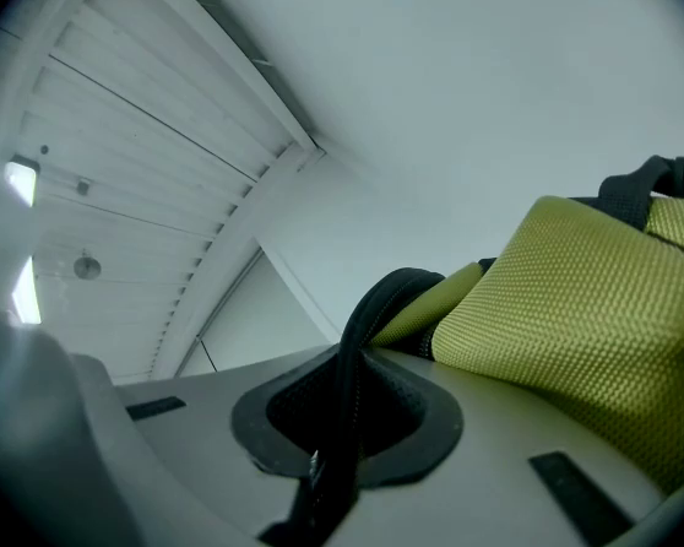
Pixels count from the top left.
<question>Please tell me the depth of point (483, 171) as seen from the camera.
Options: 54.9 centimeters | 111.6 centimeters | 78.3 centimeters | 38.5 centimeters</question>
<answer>38.5 centimeters</answer>
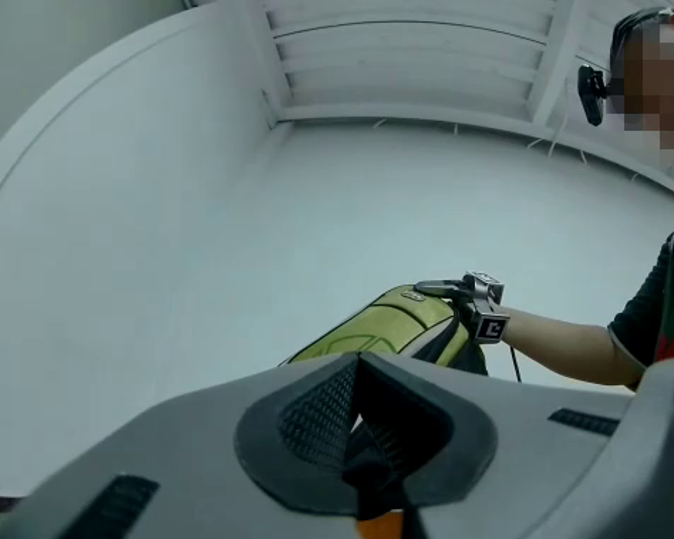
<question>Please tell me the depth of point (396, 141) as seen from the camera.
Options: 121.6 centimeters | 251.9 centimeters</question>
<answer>121.6 centimeters</answer>
